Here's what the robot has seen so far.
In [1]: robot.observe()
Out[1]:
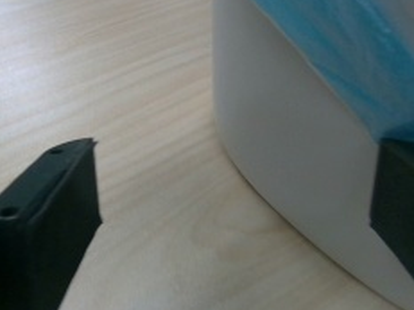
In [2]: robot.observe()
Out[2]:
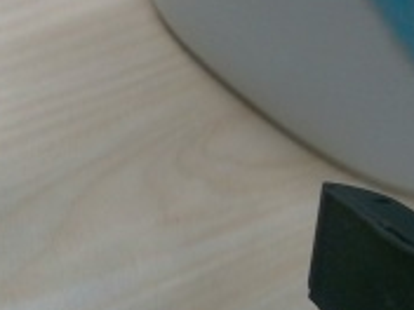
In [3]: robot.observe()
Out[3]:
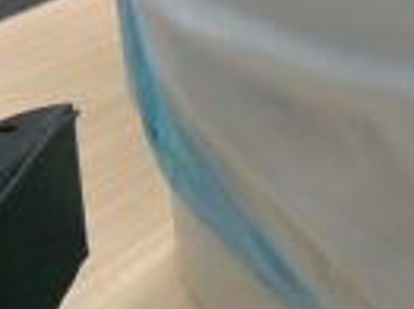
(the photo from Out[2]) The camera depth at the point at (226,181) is 18.3 centimetres.
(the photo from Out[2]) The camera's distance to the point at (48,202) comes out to 16.1 centimetres.
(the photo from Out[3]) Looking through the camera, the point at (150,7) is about 19.3 centimetres away.
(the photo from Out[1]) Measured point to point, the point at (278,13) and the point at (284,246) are 10.6 centimetres apart.
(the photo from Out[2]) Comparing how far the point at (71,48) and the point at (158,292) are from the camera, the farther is the point at (71,48).
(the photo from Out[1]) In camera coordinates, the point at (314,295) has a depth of 16.1 centimetres.
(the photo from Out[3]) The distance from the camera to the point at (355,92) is 15.4 centimetres.
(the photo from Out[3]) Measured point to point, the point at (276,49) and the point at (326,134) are 2.7 centimetres apart.
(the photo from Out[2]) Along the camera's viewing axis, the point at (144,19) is 23.1 centimetres out.
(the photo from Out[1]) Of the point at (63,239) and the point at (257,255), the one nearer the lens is the point at (63,239).
